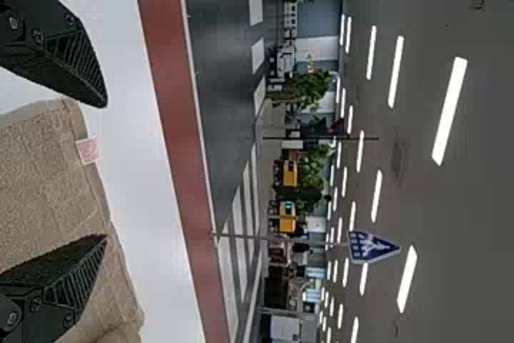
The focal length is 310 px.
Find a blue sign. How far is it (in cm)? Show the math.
Pixel: (370, 247)
Endpoints: (350, 247), (399, 247)
Apparent span = 399 - 350 = 49 px
Real span ~ 47.6 cm
Distance = focal length * real span / apparent span = 310 * 47.6 / 49 = 301.1 cm
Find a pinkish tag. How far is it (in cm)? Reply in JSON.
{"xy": [87, 146], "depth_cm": 31.4}
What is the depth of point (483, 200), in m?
2.898
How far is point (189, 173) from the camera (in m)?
3.003
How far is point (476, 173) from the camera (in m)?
3.012
